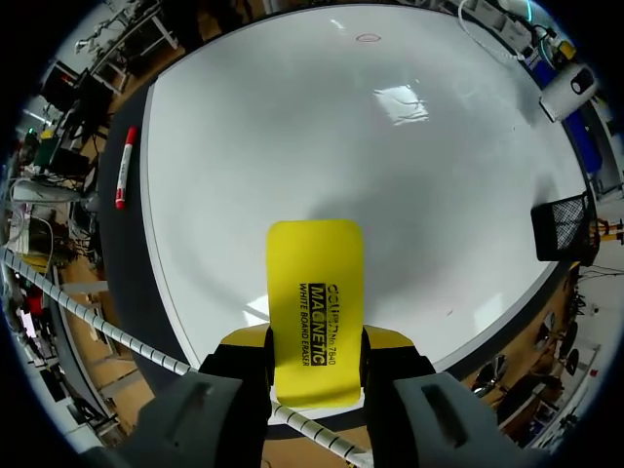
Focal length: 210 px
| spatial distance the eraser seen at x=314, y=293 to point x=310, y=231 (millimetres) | 29 |
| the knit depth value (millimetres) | not in the image |
